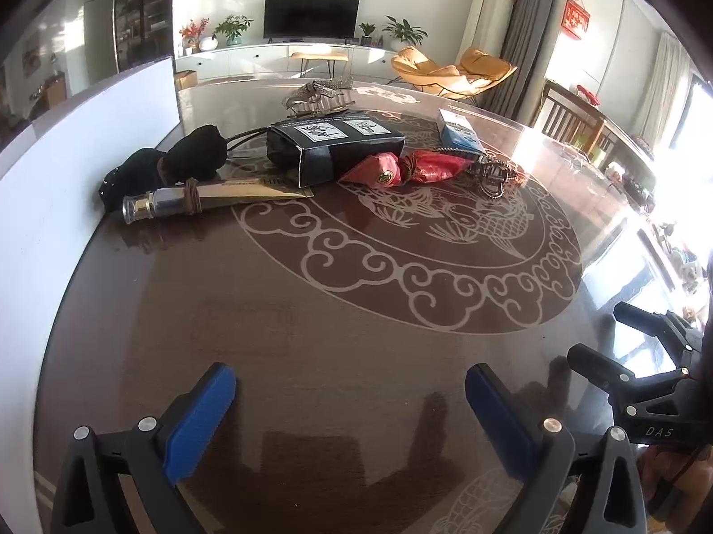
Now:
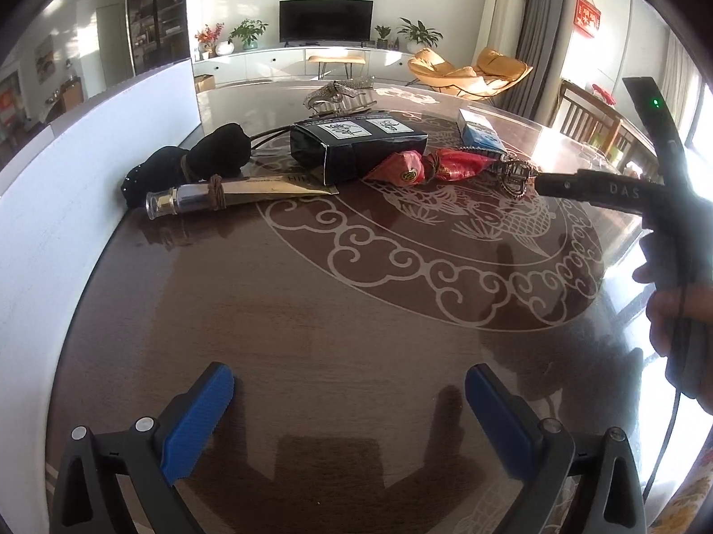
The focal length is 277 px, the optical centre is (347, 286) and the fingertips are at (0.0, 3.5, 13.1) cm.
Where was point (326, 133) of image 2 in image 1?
[301, 136]
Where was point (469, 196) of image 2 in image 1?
[445, 198]
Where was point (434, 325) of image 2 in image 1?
[407, 330]
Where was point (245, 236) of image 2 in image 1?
[221, 240]
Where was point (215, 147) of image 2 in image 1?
[191, 149]
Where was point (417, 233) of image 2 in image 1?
[391, 237]
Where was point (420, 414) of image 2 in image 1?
[396, 417]
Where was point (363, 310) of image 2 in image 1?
[337, 316]
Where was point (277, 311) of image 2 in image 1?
[253, 317]
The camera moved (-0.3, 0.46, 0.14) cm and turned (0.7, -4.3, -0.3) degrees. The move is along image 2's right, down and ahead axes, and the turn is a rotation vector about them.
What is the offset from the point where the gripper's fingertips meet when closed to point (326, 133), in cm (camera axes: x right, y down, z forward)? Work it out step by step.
In image 1: (301, 136)
Lens distortion: too large to triangulate
Depth by eye ≈ 18.5 cm
Right of the camera ≈ -1.6 cm
Down from the camera ≈ -11.5 cm
From the fingertips = (right, down, depth) - fingertips = (-1.6, -11.5, 18.5) - (0.0, 3.5, 13.1) = (-1.6, -15.0, 5.4) cm
If I closed now, would that point be between the fingertips? no
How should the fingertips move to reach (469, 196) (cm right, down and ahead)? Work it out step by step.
In image 1: (445, 198)
Lens distortion: too large to triangulate
Depth by eye ≈ 20.8 cm
Right of the camera ≈ 10.3 cm
Down from the camera ≈ -7.6 cm
From the fingertips = (right, down, depth) - fingertips = (10.3, -7.6, 20.8) - (0.0, 3.5, 13.1) = (10.3, -11.1, 7.7) cm
If I closed now, would that point be between the fingertips? no
